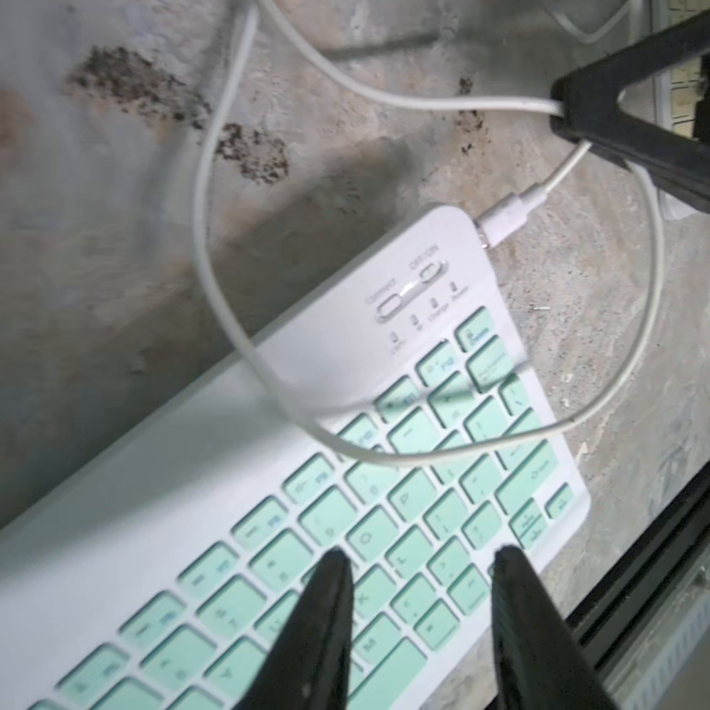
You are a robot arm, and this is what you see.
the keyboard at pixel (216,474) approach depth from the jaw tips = 3.5 centimeters
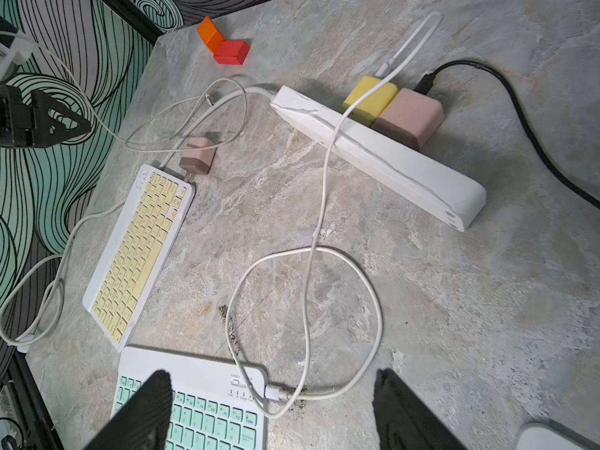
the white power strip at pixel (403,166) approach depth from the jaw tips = 14.7 centimeters
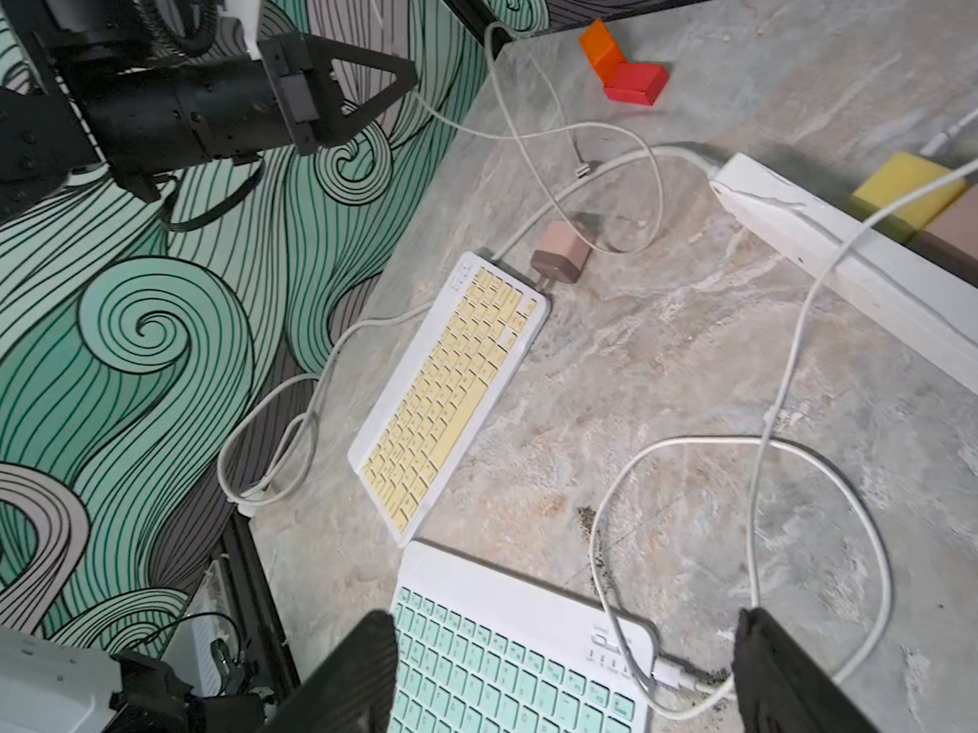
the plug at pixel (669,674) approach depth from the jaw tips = 10.4 centimeters
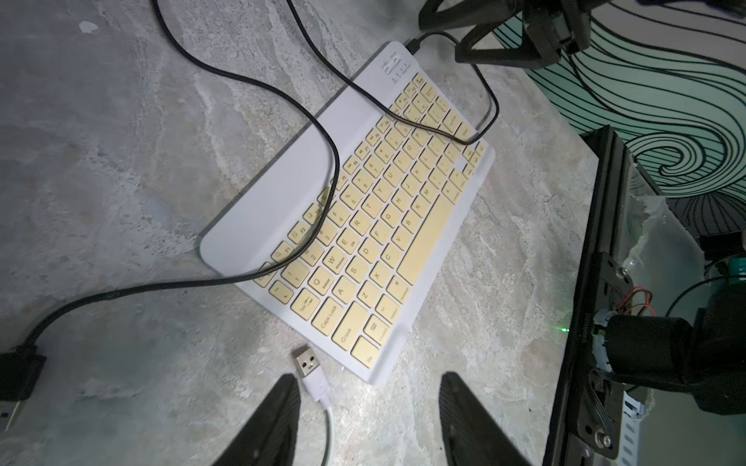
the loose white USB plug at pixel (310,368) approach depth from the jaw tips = 5.4 centimeters
